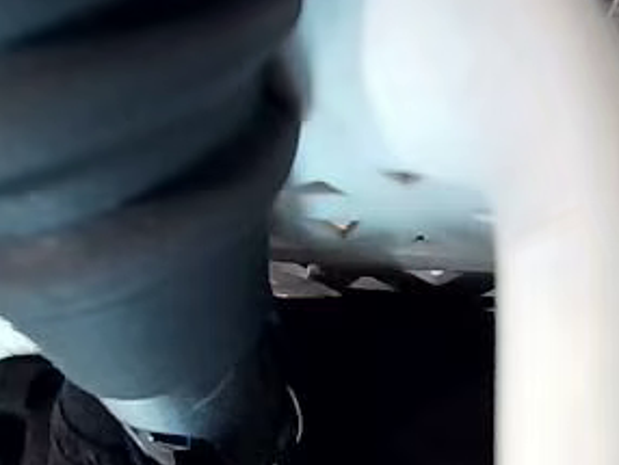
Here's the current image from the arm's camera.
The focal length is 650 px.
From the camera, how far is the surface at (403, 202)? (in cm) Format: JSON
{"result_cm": 7.8}

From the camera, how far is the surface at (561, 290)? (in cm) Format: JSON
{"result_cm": 5.6}

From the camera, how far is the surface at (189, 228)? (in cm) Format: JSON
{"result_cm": 6.4}

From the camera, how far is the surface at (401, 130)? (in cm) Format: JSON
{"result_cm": 6.9}

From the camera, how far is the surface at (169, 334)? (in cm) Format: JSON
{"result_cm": 7.5}

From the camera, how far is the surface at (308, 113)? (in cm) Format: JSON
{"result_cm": 6.9}

